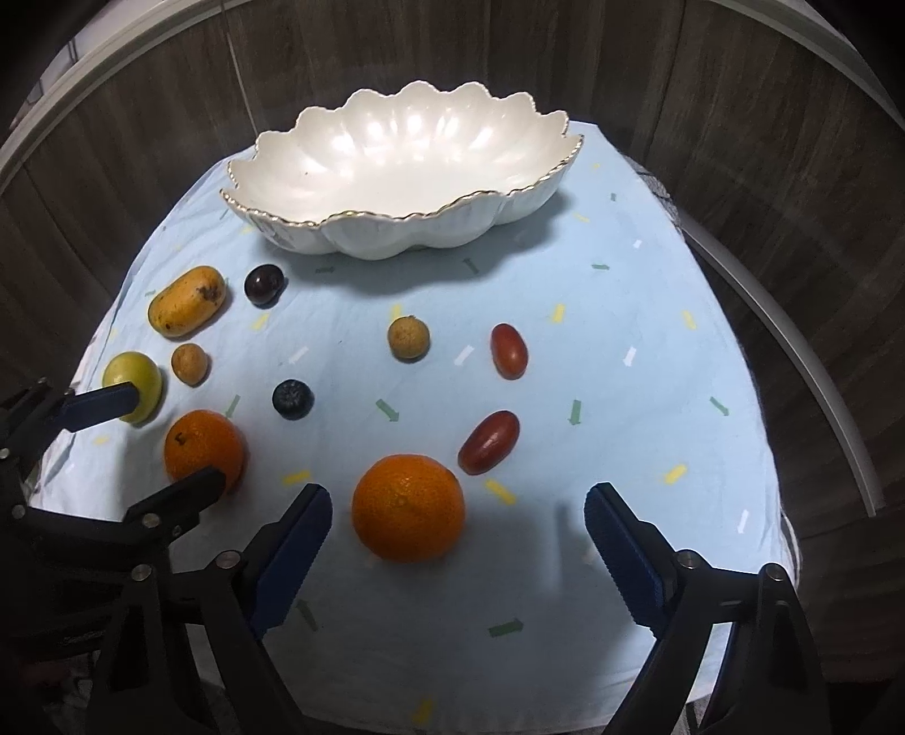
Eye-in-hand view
<question>Is the smaller longan at <409, 338>'s width bigger than 4 cm? (yes/no)</question>
<answer>no</answer>
<question>Depth estimate for the pale blue cloth at <623, 317>, please. Reply in plain English.</question>
<answer>19.7 cm or so.</answer>
